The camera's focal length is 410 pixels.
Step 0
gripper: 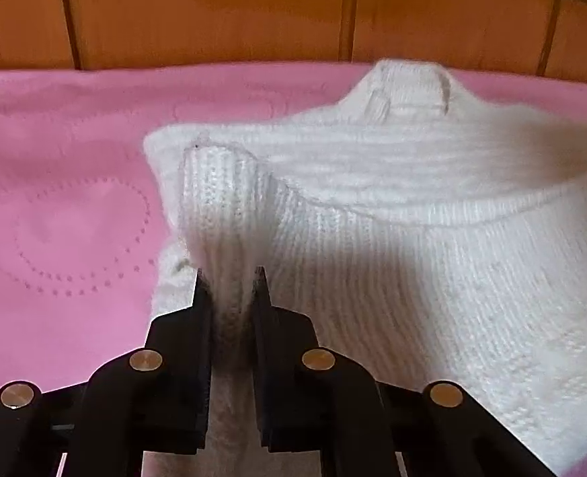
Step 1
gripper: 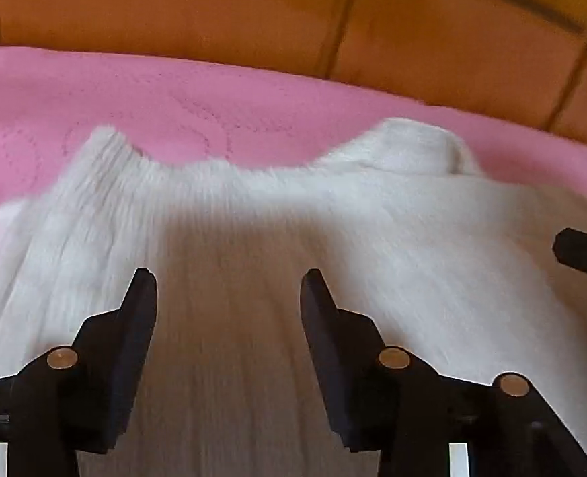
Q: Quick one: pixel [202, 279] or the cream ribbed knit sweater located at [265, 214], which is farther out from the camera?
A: the cream ribbed knit sweater located at [265, 214]
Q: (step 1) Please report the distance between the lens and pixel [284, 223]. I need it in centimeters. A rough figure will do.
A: about 24 centimetres
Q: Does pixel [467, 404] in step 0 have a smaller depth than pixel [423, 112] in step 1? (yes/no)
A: yes
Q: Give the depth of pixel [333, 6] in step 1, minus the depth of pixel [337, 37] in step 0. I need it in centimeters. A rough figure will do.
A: -16 centimetres
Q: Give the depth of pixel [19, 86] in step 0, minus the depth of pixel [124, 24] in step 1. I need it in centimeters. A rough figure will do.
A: 6 centimetres
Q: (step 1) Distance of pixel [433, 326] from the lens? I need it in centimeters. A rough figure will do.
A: about 21 centimetres
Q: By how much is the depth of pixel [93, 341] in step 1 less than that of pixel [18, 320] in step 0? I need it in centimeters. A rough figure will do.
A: 11 centimetres
